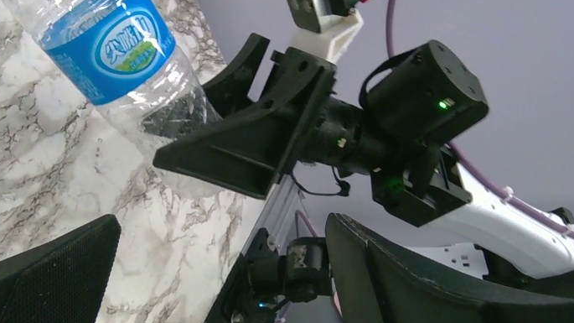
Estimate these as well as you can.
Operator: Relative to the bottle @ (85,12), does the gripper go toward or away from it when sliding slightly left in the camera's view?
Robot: Toward.
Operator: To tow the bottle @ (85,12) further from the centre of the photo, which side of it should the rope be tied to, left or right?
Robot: Left.
